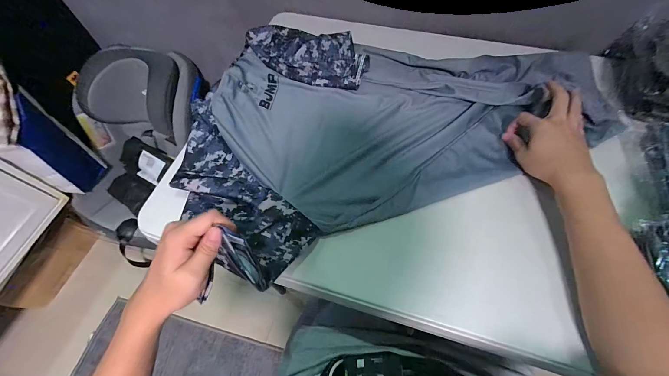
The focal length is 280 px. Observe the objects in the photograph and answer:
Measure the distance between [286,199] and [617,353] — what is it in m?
0.408

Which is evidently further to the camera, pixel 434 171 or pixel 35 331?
pixel 35 331

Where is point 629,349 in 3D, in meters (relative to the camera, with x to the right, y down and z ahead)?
(0.290, 0.159, 0.278)

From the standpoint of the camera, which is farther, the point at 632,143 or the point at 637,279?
the point at 632,143

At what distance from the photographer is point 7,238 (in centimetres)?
82.7

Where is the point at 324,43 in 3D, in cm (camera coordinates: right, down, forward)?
(-1.9, -28.5, 55.6)

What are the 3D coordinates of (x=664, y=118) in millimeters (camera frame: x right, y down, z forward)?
(530, -111, 454)

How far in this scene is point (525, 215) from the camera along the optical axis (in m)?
0.418

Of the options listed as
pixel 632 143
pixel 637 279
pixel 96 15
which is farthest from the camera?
pixel 96 15

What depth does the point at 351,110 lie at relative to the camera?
0.520 metres

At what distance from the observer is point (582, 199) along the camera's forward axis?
36.2 centimetres

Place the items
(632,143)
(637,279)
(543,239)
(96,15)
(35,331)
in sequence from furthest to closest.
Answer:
(35,331)
(96,15)
(632,143)
(543,239)
(637,279)

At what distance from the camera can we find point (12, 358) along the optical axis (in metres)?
1.038

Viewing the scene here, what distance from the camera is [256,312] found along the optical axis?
41.40 inches

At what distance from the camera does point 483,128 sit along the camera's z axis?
0.497 metres

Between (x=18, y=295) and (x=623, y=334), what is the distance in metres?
1.629

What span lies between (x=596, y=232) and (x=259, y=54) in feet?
2.069

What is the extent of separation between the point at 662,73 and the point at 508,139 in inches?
8.83

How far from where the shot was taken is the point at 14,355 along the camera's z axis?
1042 mm

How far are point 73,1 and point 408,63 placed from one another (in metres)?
1.085

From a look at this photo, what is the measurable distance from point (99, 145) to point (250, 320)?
0.851 metres

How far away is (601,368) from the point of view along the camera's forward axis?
30.6 cm

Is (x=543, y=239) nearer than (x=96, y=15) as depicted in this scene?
Yes
